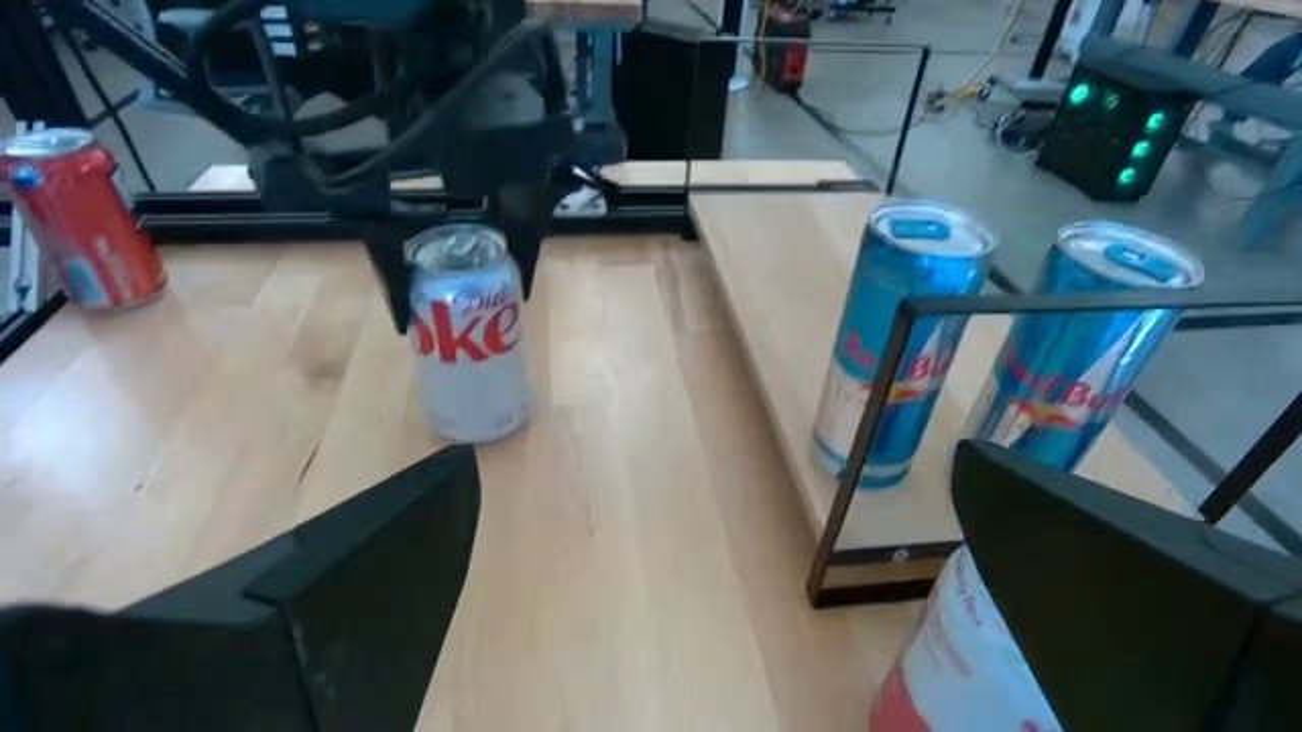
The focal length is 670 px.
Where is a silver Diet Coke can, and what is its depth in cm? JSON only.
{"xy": [468, 334], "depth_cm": 35.8}
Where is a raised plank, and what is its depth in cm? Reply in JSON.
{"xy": [763, 324], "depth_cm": 45.3}
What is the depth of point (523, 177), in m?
0.29
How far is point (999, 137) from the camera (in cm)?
340.8
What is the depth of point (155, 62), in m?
0.51
